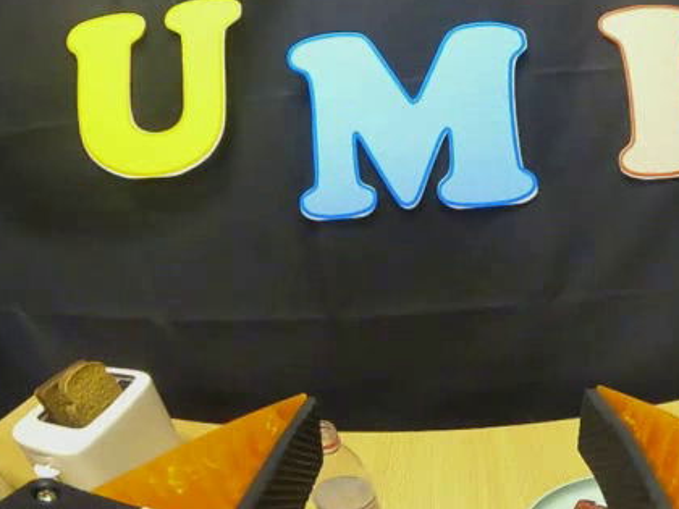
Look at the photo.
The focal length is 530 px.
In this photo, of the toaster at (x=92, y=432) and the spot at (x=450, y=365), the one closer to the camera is the toaster at (x=92, y=432).
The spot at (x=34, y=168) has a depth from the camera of 82.5 centimetres.
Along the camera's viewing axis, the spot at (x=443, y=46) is 69.1 centimetres out.
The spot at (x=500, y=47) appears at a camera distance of 67.5 centimetres.
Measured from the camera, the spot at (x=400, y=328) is 78.4 centimetres away.
